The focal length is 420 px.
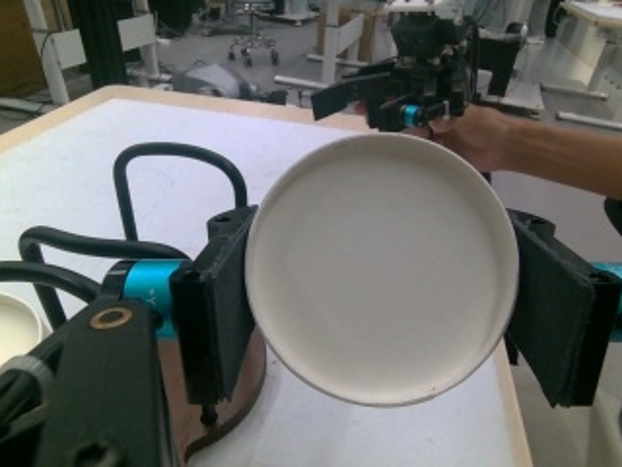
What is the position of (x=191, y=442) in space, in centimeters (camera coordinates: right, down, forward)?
(-6.0, 10.5, 21.6)

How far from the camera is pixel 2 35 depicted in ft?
7.109

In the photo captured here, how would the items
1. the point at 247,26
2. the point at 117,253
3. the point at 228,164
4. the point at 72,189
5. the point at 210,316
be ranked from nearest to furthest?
the point at 210,316 < the point at 117,253 < the point at 228,164 < the point at 72,189 < the point at 247,26

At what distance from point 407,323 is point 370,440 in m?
0.179

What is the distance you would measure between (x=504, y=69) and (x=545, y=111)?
40.7 centimetres

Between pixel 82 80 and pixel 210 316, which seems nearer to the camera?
pixel 210 316

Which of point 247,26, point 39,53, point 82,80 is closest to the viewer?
point 39,53

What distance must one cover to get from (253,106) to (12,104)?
80.37 inches

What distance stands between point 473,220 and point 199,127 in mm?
542

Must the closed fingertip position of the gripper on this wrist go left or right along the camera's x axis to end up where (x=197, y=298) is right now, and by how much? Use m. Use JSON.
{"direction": "left", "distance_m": 0.036}

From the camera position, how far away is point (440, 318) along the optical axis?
79mm

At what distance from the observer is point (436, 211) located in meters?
0.079

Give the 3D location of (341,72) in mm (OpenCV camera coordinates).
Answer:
(222, -1159, 3034)

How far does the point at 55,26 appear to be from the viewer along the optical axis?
196.2 centimetres

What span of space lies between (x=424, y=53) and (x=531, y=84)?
3238 millimetres

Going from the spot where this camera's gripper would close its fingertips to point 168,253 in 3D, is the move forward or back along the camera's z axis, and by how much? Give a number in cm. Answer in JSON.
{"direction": "forward", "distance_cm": 3.9}

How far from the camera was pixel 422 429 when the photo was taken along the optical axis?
23.6 cm

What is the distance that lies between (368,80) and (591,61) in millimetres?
3820

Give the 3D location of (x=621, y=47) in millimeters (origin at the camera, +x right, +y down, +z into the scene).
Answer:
(2257, -1353, 2901)

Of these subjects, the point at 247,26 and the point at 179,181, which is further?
the point at 247,26

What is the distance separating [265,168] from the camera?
19.10 inches

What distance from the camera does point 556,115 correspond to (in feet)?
8.792

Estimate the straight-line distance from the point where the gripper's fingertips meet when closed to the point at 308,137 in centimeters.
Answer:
47.6

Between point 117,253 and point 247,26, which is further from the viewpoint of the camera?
point 247,26

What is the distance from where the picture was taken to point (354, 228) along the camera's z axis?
80mm

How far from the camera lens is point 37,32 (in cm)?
190.8

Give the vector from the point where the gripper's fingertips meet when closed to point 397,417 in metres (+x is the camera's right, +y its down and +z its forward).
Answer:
(0.033, 0.099, 0.129)
